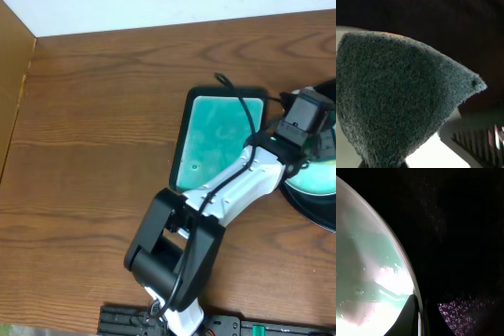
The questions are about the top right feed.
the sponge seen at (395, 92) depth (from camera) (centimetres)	7.8
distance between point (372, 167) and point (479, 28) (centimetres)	17.4
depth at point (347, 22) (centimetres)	14.8
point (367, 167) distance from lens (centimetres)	7.6
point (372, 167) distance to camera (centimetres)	7.4
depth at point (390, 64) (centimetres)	8.0
